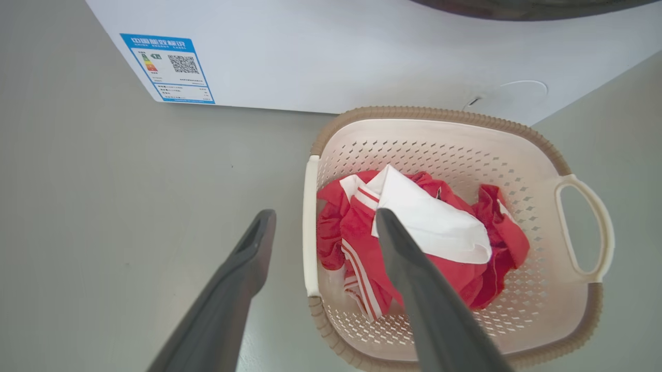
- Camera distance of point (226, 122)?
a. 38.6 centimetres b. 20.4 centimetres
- a.
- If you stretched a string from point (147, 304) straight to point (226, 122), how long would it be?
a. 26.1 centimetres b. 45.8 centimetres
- a.
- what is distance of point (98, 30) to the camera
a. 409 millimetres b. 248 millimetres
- a.
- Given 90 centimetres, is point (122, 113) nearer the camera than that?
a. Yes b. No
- a.
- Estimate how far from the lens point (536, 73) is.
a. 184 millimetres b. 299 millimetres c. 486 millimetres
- b.
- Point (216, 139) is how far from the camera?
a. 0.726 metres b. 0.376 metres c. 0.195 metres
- b.
